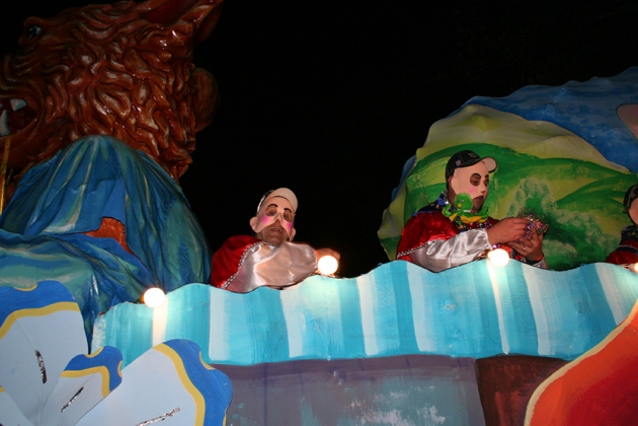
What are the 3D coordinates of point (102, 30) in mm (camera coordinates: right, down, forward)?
(-1092, -919, 3146)

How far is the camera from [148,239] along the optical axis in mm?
2692

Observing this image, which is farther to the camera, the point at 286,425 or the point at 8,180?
the point at 8,180

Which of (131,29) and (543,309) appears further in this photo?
(131,29)

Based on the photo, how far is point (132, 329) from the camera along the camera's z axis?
2203mm

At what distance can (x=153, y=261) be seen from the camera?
8.76 feet

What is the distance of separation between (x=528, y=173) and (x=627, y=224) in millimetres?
773

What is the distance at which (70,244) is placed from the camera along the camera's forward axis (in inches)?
92.1

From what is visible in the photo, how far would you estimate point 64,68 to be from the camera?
3044 millimetres

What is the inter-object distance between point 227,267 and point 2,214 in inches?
38.7

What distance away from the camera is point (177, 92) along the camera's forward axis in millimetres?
3277

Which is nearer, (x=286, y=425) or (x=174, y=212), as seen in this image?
(x=286, y=425)

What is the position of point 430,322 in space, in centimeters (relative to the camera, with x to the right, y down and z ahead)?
(41, 40, 226)

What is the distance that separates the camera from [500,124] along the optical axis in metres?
4.15

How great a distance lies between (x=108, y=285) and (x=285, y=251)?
87cm

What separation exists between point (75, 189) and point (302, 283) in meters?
1.04

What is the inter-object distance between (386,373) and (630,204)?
247 cm

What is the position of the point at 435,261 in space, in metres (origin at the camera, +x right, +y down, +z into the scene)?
(0.58, 0.24, 3.06)

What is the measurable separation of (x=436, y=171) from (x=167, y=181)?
196cm

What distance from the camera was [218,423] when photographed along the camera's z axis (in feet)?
6.33

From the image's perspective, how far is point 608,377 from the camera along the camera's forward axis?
217cm
